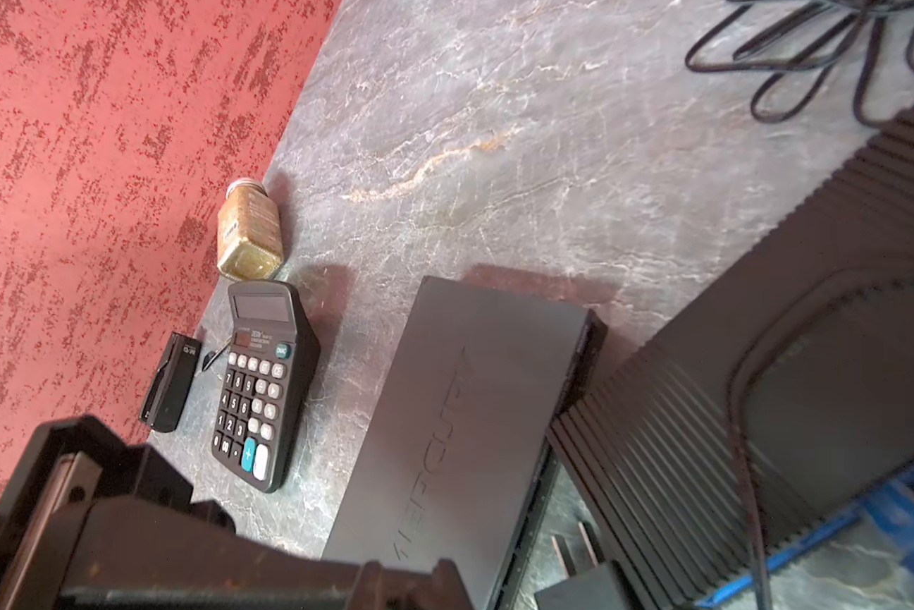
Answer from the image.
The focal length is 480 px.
Between the jar at (251, 230) and the ribbed box at (830, 384), the one farther from the gripper's fingertips is the jar.
Which way the jar at (251, 230) moves to reach the flat black switch at (457, 421), left or right in the image: right.
Pushing the jar at (251, 230) to the flat black switch at (457, 421) moves it, in depth from the camera, closer
Vertical direction in the photo, the jar at (251, 230) to the flat black switch at (457, 421): down.
